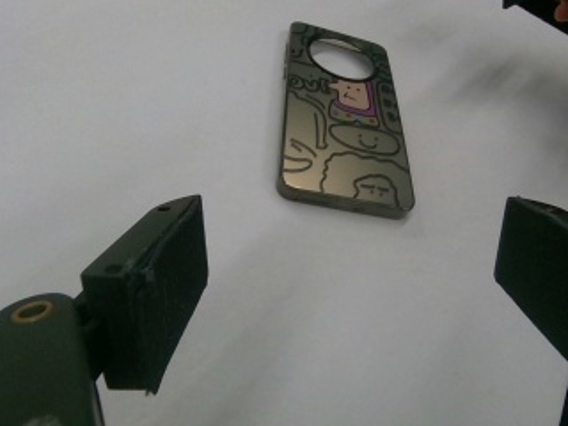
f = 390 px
Query: Tell me if the case located at (343, 121) is beyond 60 cm from the camera. Answer yes or no.
Result: No
Query: Range to the spot at (23, 189)? [centimeters] Roughly is fine.
Result: 18
Query: Judging from the image, how far is the case located at (343, 121) from the spot at (538, 128)? [centimeters] Roughly is fine.
Result: 19
